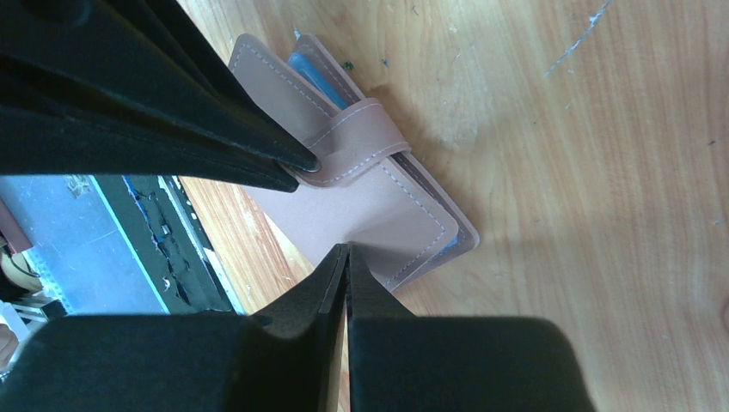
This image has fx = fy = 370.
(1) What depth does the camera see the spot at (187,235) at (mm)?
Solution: It's roughly 265 millimeters from the lens.
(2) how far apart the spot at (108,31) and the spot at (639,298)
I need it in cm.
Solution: approx 15.6 centimeters
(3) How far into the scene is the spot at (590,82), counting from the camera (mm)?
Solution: About 101 millimeters.
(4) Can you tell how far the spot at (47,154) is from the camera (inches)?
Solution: The depth is 2.9 inches.
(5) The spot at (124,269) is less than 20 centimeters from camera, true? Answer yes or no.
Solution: No
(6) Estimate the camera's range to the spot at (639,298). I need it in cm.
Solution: The camera is 11.6 centimeters from the spot at (639,298).
